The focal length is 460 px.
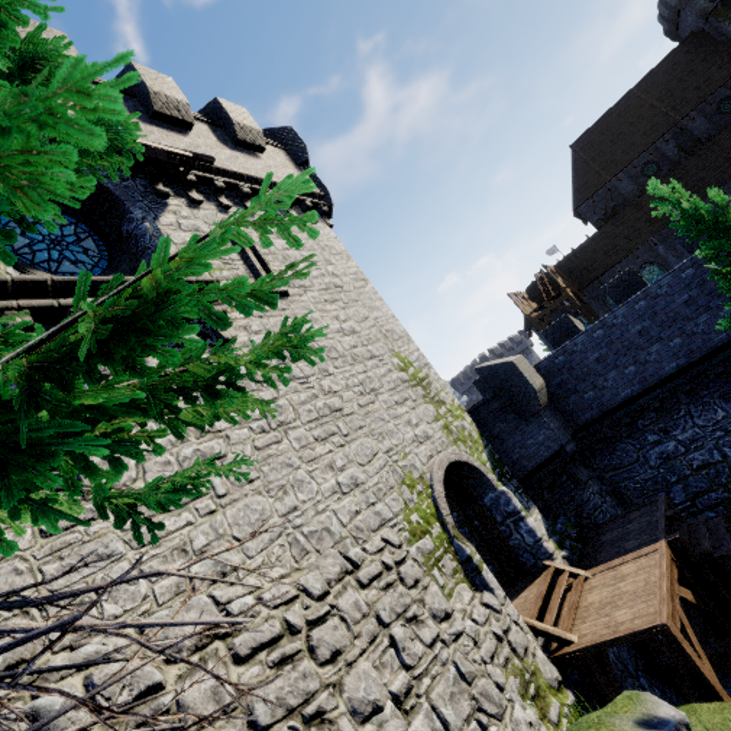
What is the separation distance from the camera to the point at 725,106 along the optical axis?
34.8 meters

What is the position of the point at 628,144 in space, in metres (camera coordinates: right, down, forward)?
(21.68, -18.45, 38.32)

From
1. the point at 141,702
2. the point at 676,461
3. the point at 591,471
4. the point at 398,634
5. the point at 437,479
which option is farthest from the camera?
the point at 591,471

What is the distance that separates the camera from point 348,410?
1089cm

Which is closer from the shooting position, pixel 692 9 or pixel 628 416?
pixel 628 416

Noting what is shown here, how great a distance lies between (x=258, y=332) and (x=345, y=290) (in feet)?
15.6

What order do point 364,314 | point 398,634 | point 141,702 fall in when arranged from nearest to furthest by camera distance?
point 141,702
point 398,634
point 364,314

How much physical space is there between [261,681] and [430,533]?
5.34 metres

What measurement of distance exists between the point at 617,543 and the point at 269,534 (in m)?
9.94

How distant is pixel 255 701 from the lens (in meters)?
5.43

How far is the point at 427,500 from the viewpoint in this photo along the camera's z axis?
35.9 ft

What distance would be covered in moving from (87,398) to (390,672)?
7030mm

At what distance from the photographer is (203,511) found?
6.99 meters

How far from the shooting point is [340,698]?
626cm

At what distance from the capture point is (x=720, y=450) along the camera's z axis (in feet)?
49.9

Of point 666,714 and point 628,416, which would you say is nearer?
point 666,714

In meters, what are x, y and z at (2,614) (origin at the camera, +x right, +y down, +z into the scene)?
(-3.79, 2.57, 4.81)

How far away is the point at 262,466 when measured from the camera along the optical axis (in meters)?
8.23

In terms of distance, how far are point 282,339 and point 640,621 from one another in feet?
33.4

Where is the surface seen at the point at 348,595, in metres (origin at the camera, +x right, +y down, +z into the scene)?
(-0.30, 3.59, 7.54)

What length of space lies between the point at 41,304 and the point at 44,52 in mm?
4986

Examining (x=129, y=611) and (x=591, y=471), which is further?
(x=591, y=471)

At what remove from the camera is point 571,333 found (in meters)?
20.3
